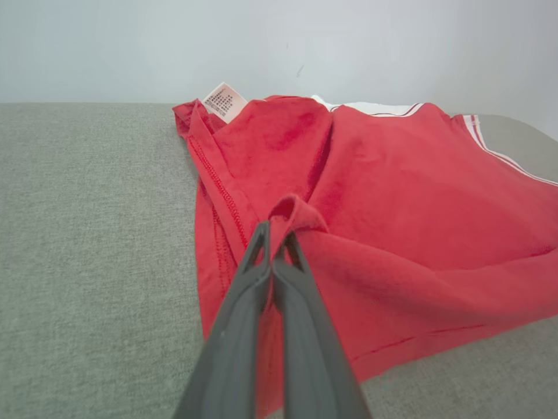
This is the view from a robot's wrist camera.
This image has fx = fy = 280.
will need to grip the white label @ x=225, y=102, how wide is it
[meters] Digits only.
0.027
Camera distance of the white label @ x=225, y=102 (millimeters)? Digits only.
238
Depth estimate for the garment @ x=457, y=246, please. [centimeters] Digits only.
22.1
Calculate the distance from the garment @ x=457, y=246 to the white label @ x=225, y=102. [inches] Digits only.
8.9
